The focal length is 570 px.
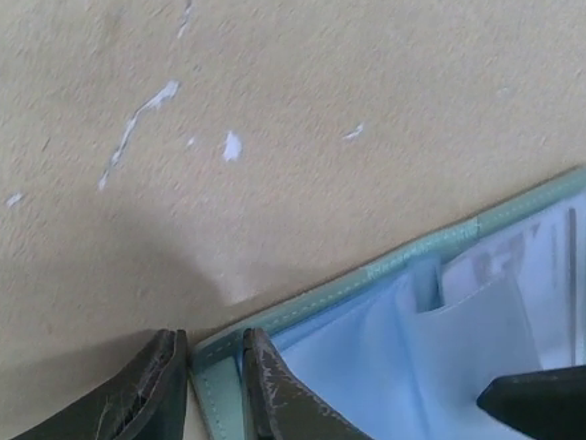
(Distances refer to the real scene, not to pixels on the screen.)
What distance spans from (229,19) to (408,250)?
87 mm

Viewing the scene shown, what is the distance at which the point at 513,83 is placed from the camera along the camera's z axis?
18.6 cm

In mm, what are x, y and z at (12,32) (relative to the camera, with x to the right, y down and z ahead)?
(-58, -39, 115)

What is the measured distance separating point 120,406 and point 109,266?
2.17 inches

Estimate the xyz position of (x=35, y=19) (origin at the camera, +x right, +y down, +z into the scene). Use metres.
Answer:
(-0.054, -0.042, 0.117)

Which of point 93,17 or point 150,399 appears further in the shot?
point 93,17

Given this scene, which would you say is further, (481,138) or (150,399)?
(481,138)

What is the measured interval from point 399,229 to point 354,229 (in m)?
0.017

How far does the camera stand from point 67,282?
0.132 m

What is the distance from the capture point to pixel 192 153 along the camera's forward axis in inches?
5.51

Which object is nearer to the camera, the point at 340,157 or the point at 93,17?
the point at 93,17

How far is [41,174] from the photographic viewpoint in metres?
0.124

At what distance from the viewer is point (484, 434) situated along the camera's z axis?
0.668 ft

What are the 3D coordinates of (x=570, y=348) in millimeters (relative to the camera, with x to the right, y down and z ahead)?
(108, 51, 230)

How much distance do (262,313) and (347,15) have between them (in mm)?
83

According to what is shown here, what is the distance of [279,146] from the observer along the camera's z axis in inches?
5.96

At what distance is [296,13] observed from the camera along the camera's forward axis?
14.5cm

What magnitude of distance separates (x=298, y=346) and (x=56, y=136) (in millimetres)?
88

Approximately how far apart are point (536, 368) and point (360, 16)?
0.142m

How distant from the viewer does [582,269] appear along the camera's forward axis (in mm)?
223

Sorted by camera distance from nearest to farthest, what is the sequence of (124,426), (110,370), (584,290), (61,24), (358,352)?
(124,426) < (61,24) < (110,370) < (358,352) < (584,290)

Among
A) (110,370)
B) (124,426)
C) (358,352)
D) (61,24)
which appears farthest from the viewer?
(358,352)

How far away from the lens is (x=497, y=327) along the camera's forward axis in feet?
0.657
